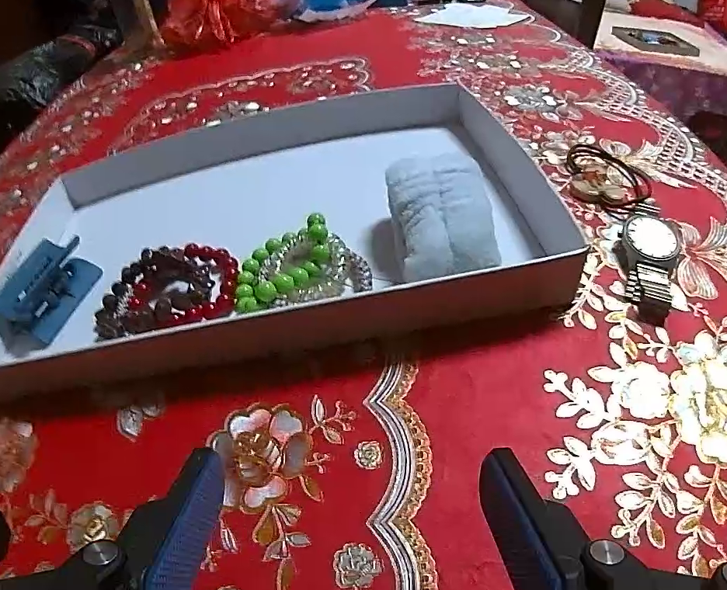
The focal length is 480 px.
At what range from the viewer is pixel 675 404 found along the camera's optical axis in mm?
174

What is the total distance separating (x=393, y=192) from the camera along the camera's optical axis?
239mm

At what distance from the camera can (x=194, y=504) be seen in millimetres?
92

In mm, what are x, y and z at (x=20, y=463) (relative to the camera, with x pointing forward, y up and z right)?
(190, -83, -177)

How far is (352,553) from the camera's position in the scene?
15.2 centimetres

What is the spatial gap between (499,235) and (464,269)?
0.07 m

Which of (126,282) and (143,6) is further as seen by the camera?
(143,6)

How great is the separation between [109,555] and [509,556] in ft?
0.27

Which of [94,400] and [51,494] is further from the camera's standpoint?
[94,400]

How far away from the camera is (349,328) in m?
0.21

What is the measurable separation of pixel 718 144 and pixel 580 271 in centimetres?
178.5

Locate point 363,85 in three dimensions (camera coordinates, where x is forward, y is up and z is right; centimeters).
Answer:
(45.2, 21.2, 0.1)

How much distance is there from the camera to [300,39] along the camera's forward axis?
630mm

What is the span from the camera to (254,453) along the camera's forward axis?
186 millimetres

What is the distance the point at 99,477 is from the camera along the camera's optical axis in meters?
0.18

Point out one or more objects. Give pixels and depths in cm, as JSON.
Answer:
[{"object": "silver wristwatch", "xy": [648, 250], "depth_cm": 22.4}, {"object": "red flowery tablecloth", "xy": [419, 405], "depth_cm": 19.3}]

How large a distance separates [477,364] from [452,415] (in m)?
0.03

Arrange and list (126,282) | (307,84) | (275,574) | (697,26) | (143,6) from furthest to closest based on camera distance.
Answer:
(697,26)
(143,6)
(307,84)
(126,282)
(275,574)
